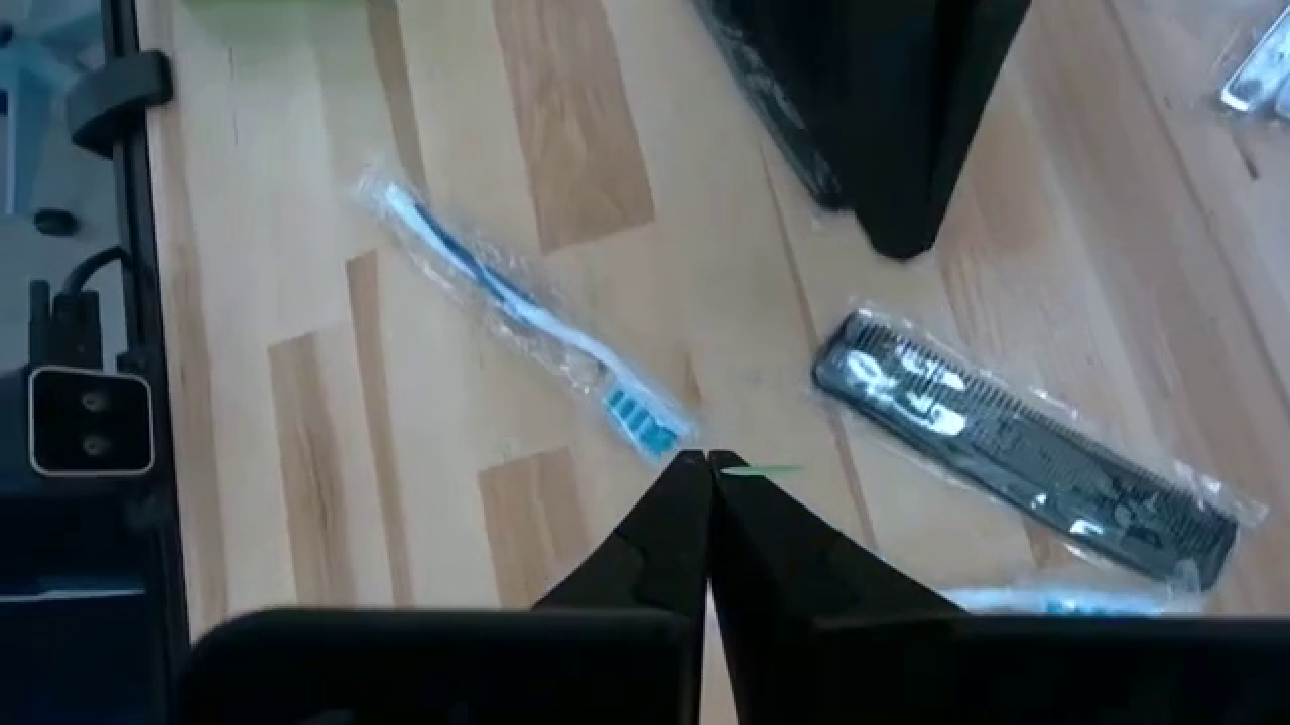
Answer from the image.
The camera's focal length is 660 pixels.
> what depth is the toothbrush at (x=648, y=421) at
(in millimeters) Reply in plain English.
The toothbrush at (x=648, y=421) appears at a camera distance of 231 millimeters.
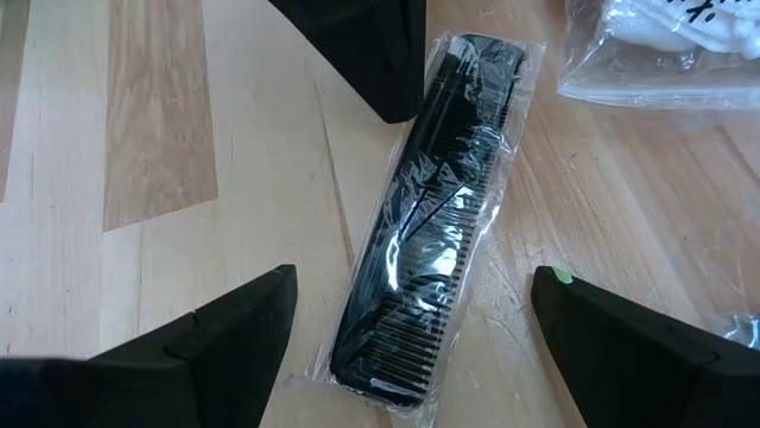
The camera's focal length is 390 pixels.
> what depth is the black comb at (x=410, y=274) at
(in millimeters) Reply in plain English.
The black comb at (x=410, y=274) appears at a camera distance of 117 millimeters.
